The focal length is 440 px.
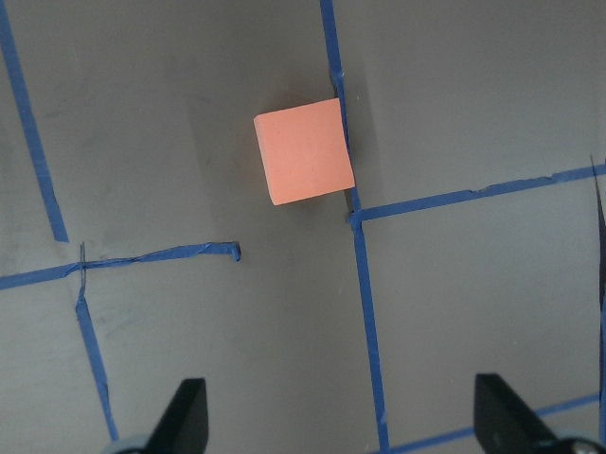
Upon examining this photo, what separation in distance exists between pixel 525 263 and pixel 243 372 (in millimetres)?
281

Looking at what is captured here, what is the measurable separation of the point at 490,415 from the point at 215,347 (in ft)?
0.95

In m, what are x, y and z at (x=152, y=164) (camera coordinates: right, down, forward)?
(-0.119, -0.051, 0.345)

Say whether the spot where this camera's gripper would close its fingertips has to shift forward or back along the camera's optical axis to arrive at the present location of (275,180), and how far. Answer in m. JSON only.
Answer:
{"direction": "forward", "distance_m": 0.142}

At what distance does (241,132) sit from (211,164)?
0.04 meters

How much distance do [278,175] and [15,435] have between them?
32.2 cm

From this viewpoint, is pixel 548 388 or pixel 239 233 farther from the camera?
pixel 548 388

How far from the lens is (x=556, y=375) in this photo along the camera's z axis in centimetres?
44.6

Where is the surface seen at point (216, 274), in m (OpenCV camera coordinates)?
(-0.074, 0.039, 0.371)

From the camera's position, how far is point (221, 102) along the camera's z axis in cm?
34.4

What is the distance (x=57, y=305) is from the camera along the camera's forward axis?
0.36 metres

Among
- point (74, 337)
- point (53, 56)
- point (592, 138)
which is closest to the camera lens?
point (53, 56)

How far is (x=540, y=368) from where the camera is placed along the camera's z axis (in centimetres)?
44.1

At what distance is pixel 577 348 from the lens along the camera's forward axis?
0.44 metres

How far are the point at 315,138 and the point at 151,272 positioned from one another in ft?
0.58

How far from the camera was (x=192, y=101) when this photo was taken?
340mm

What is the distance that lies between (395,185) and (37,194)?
11.29 inches

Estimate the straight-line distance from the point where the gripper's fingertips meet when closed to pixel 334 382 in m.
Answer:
0.26

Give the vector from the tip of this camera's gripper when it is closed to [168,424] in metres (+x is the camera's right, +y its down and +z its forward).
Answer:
(-0.048, -0.006, -0.044)

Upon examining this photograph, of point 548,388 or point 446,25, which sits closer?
point 446,25

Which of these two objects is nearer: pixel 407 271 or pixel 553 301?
pixel 407 271

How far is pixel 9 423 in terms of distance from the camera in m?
0.37

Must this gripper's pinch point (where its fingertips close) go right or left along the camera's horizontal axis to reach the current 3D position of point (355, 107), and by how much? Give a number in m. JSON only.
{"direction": "right", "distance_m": 0.030}

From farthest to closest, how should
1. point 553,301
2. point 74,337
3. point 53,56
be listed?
point 553,301, point 74,337, point 53,56

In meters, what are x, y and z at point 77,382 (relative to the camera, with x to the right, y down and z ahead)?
(-0.193, 0.131, 0.372)

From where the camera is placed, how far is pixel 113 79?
0.33 meters

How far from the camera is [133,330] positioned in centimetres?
37.0
